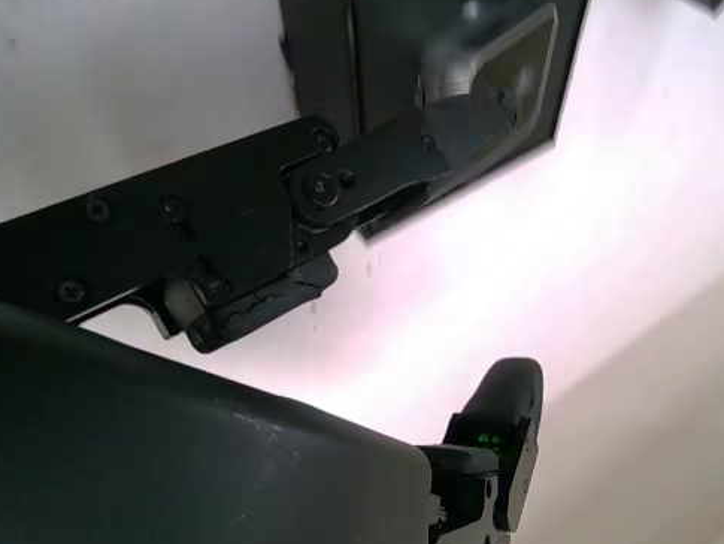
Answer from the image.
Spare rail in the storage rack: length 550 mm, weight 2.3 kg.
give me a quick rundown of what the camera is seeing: Black mechanical linkages with screws and pivots fill much of the left and centre, with a large smooth dark panel at the lower left and a black part with small green lights at the lower right. A dark, angular object with a glossy rounded-corner area is at the top. The background is a pale, plain surface, very bright in the middle with a pinkish tint.
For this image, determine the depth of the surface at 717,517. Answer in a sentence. The camera sees the surface at 717,517 at a depth of 0.745 m.
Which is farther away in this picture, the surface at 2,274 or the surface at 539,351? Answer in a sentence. Between the surface at 2,274 and the surface at 539,351, the one lying at greater depth is the surface at 539,351.
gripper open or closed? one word Open
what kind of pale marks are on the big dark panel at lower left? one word Scuffs
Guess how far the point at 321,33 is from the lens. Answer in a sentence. The range from the camera to the point at 321,33 is 0.151 m.
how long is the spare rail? 550 mm
